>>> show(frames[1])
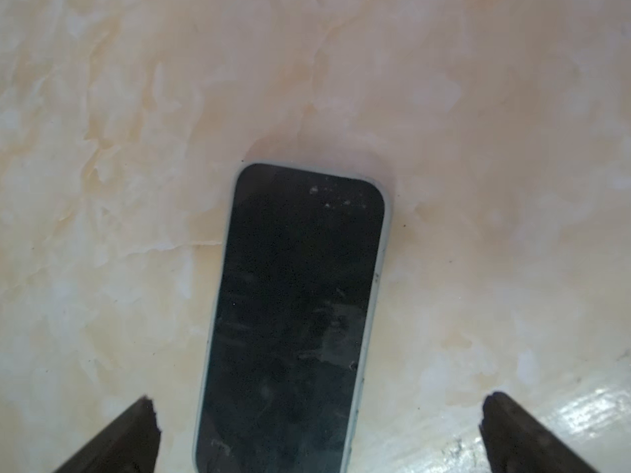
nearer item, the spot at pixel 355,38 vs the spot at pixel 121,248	The spot at pixel 355,38.
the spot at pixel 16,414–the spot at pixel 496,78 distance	12.6 inches.
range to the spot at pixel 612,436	5.1 inches.
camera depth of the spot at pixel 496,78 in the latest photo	5.2 inches.
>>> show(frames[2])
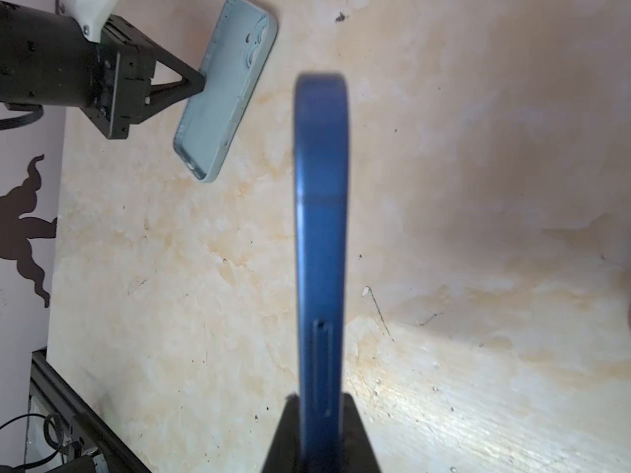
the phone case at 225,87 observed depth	12.0 inches.
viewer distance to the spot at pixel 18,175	22.3 inches.
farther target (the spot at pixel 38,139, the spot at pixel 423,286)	The spot at pixel 38,139.
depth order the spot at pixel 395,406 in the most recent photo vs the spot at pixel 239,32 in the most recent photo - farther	The spot at pixel 239,32 in the most recent photo.
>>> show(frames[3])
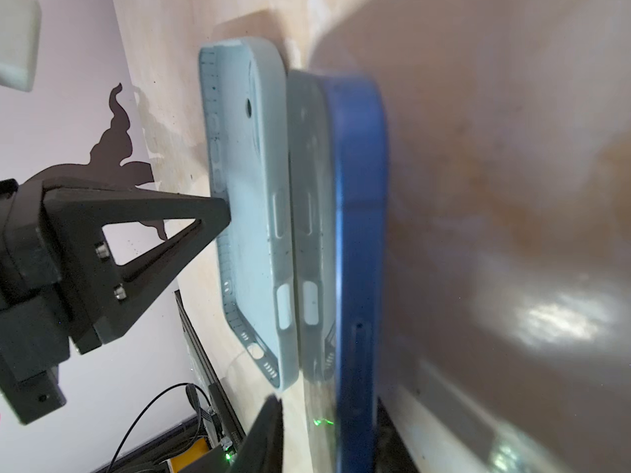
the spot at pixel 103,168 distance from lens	19.6 inches.
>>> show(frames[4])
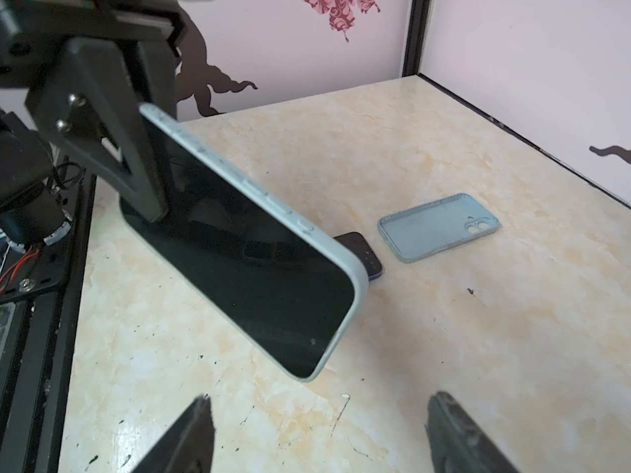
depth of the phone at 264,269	6.1 inches.
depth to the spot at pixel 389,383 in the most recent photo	12.3 inches.
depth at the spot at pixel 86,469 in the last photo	10.9 inches.
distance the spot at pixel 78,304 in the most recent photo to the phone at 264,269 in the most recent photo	13.4 inches.
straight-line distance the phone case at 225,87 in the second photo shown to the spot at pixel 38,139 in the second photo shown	19.0 inches.
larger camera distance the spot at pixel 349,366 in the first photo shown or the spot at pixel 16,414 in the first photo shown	The spot at pixel 16,414 in the first photo shown.
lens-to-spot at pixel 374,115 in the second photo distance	8.5 inches.
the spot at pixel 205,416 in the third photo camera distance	17.6 inches.
